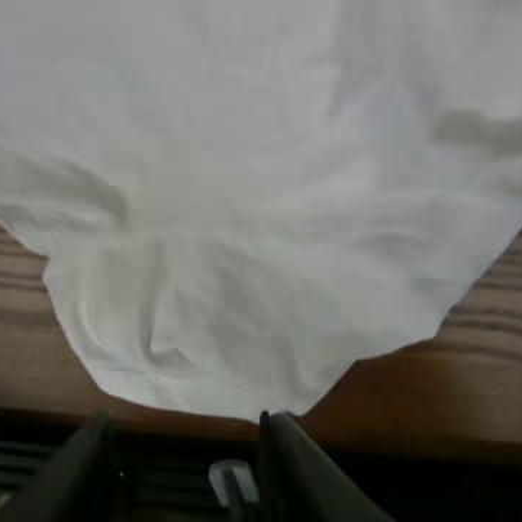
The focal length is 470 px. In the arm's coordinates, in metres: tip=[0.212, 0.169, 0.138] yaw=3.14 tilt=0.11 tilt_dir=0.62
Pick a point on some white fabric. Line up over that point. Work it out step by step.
White fabric: at (264, 160)
Spot straight below the gripper: (227, 186)
Offset right in the image ~ 0.017 m
Offset up in the image ~ 0.014 m
Image right, in the arm's axes = (cos(yaw), sin(yaw)) = (cos(3.14), sin(3.14)) = (-1.000, 0.002)
Image up, in the arm's axes = (-sin(yaw), cos(yaw)) = (-0.002, -1.000)
Move = offset right * image right + offset up * image up = 0.017 * (-1.000, 0.002) + 0.014 * (-0.002, -1.000) = (-0.017, -0.014) m
New position = tip + move = (0.212, 0.169) + (-0.017, -0.014) = (0.195, 0.155) m
Distance to move = sqrt((-0.017)**2 + (-0.014)**2) = 0.022 m
Lined up already (within 0.02 m)? 0.022 >= 0.02, so no
